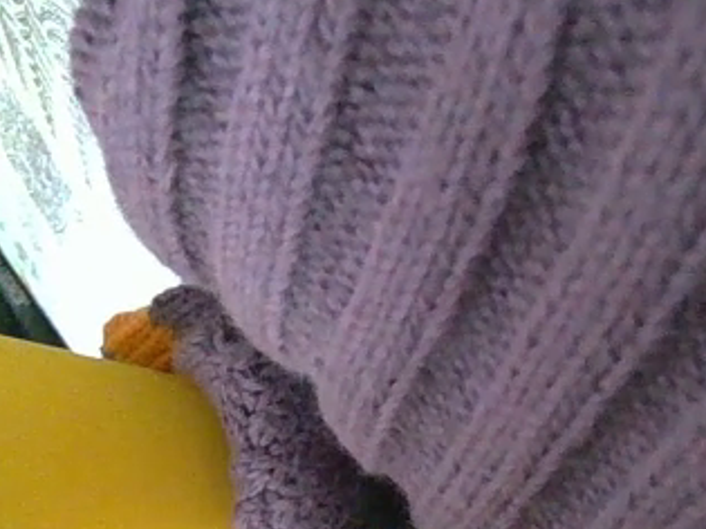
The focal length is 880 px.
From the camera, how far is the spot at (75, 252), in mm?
268 millimetres.
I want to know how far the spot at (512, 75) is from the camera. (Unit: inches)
2.0 inches.
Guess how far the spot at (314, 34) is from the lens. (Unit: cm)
5.8 centimetres.
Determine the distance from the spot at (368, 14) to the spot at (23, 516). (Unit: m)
0.055 metres.
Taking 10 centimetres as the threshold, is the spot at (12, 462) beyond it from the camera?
No.
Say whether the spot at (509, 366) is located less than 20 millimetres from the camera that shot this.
No.
